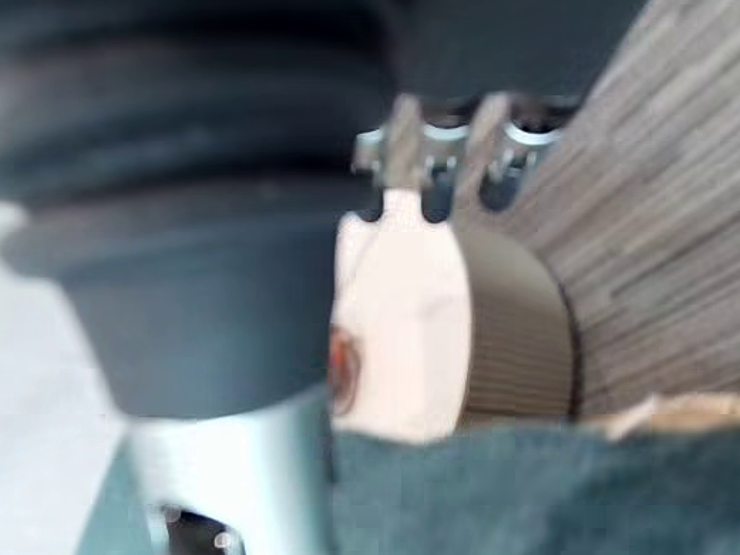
depth of point 641,214
(in centimeters)
=> About 67.1 cm.
Check if the cushion near 550,542 is closer to camera than point 685,108. (Y/N)
=> Y.
the camera and point 357,39 less than 2.5 cm apart? (Y/N)
=> N.
distance camera point 500,508
(in centimeters)
=> About 10.4 cm.
Determine whether point 480,528 is positioned farther from the camera than point 707,221. (Y/N)
=> N.
What is the distance between the camera and point 720,530 (centimeters)?
=> About 7.6 cm.
Next, the distance between point 500,508 and the cushion near 550,542. (in centimeters)
=> About 1.4 cm.
